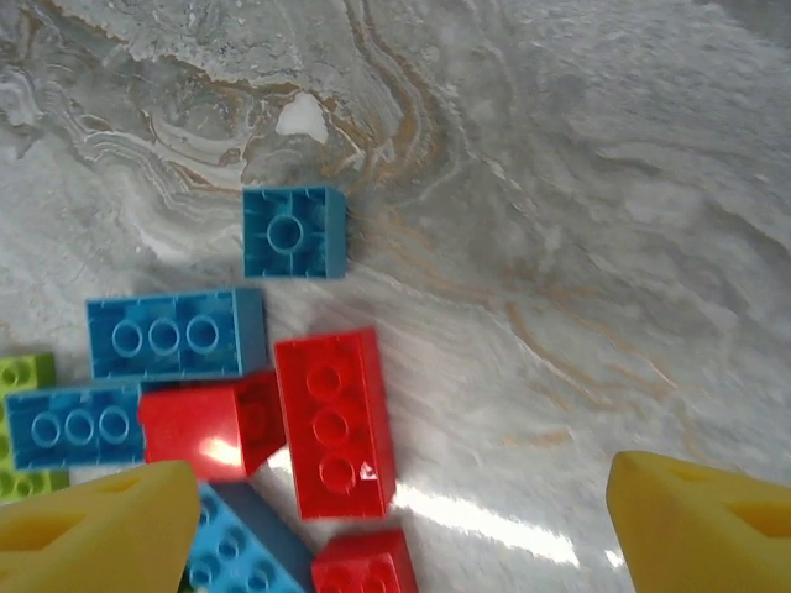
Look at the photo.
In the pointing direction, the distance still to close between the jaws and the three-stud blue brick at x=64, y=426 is 8 centimetres.
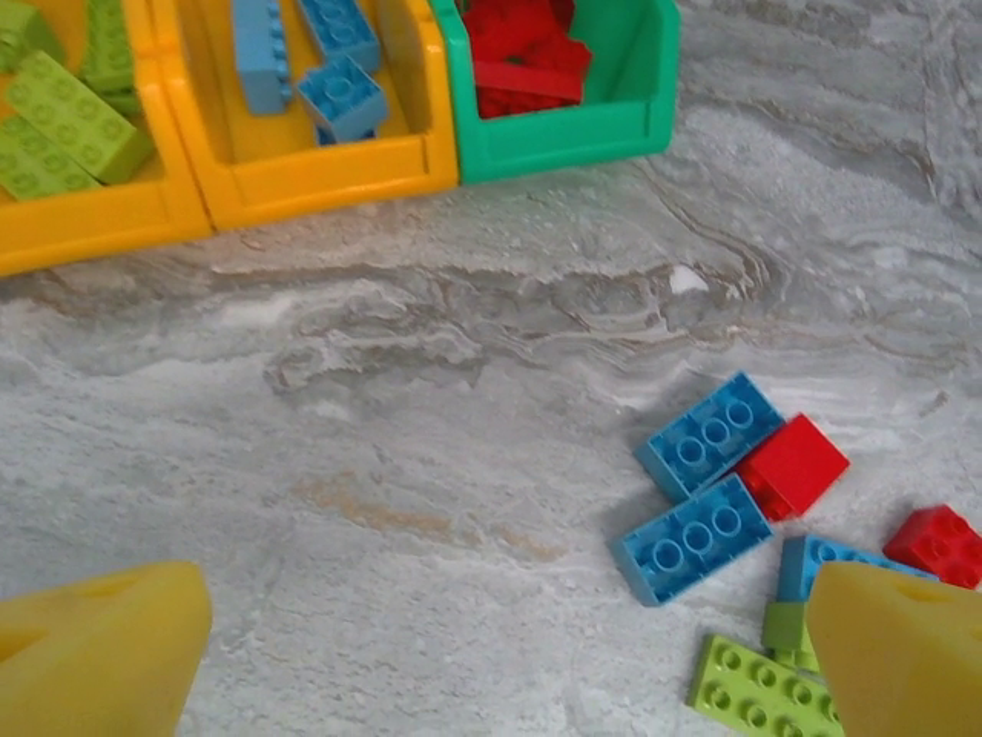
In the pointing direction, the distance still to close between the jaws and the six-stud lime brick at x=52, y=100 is 25 centimetres.
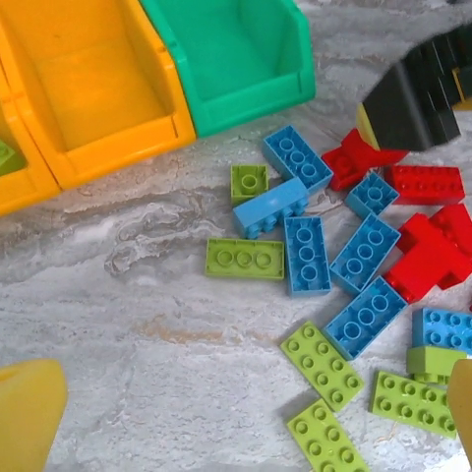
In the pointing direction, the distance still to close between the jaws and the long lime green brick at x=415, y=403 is 14 centimetres.
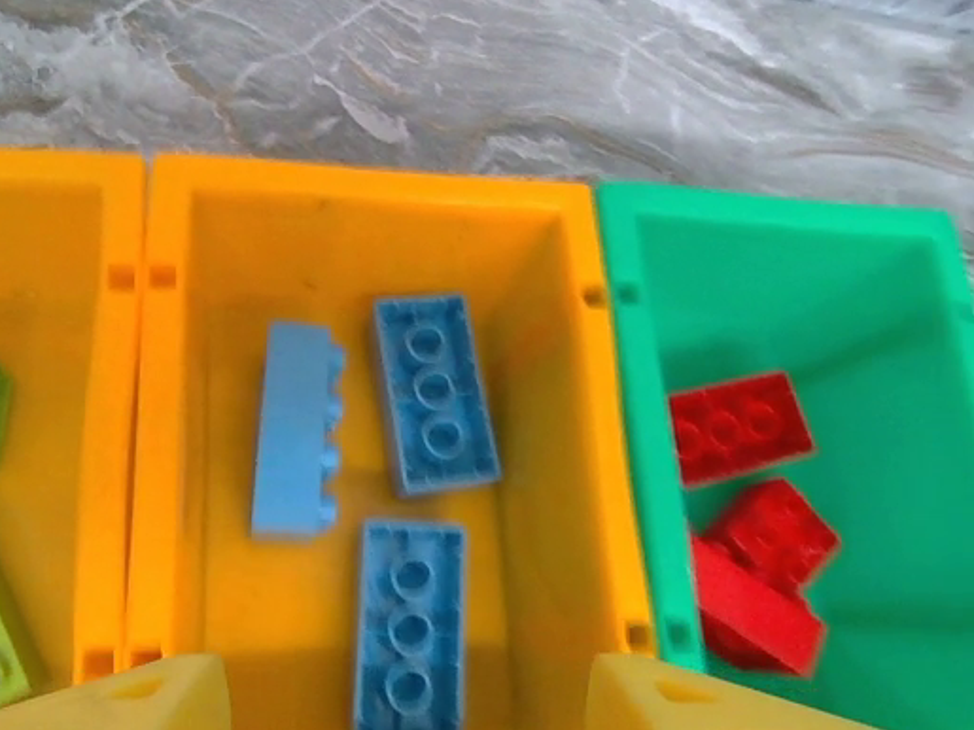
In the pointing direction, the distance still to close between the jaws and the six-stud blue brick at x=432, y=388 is 15 centimetres.
